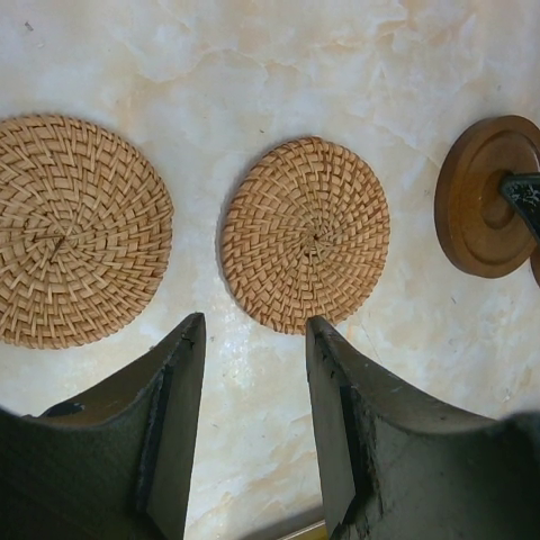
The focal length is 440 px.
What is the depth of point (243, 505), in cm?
26.2
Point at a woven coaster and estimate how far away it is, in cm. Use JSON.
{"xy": [48, 214], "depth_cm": 18.2}
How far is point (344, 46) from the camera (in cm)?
23.4
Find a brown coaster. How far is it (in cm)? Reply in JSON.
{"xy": [484, 236], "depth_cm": 30.1}
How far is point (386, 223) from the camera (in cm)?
26.2
